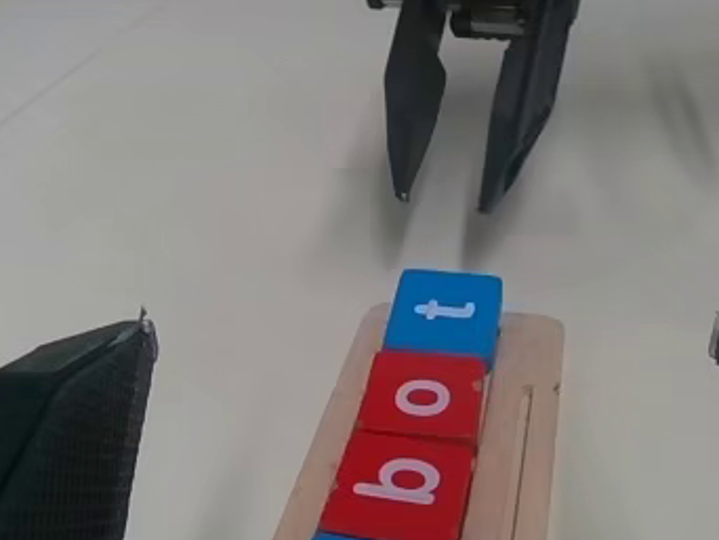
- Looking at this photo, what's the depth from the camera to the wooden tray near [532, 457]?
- 16.4 cm.
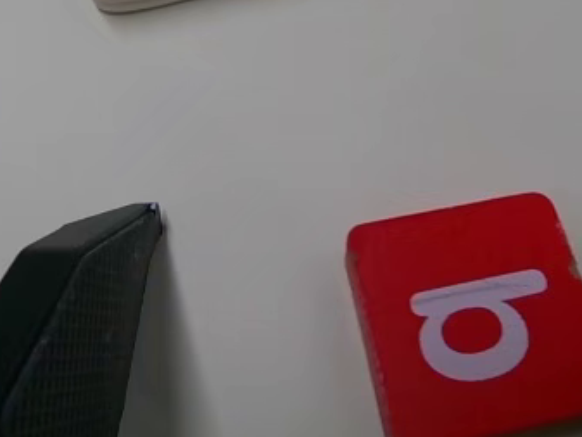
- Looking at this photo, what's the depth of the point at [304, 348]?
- 9.7 cm.
